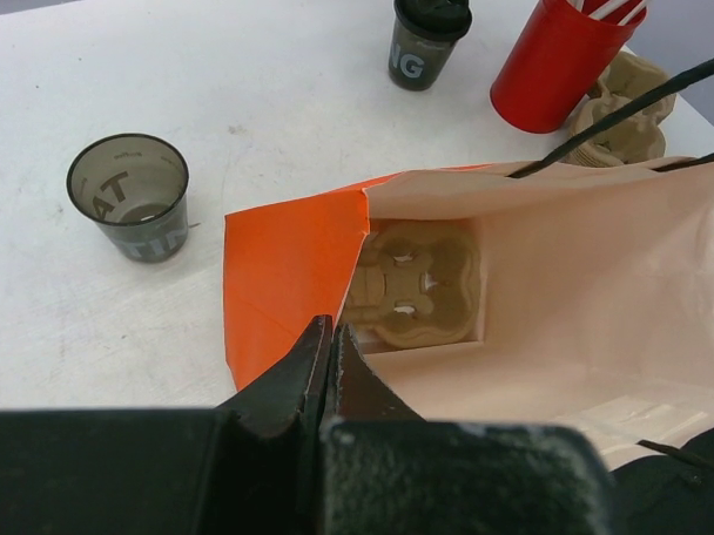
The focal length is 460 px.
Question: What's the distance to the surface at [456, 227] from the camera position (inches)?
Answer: Estimated at 15.7in.

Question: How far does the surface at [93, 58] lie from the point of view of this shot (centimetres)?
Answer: Approximately 51.9cm.

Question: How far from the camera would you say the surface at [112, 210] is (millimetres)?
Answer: Estimated at 409mm.

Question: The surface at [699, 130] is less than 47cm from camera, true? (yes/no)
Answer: No

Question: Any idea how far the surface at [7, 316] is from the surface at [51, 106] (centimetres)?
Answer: My estimate is 23.6cm.

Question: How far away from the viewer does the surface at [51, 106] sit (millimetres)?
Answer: 480mm or so.

